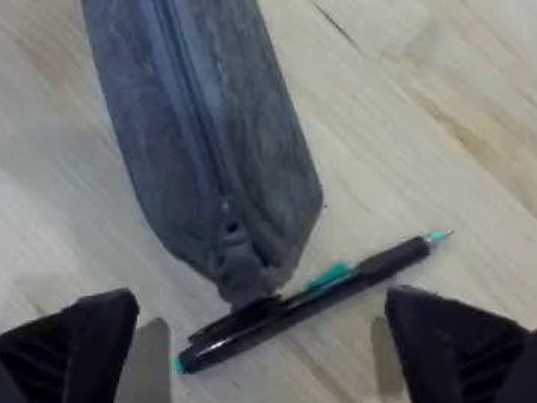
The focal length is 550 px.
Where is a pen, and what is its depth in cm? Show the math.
Position in the image: (305, 302)
Opposite edges: (179, 362), (437, 231)
Span in the image = sqrt((437 - 179)^2 + (362 - 231)^2) = 289 px
Physical span ≈ 13.8 cm
Depth = focal length * physical span / span in the image = 550 * 13.8 / 289 = 26.3 cm
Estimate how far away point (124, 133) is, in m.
0.24
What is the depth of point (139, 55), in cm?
19.8
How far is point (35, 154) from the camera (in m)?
0.27
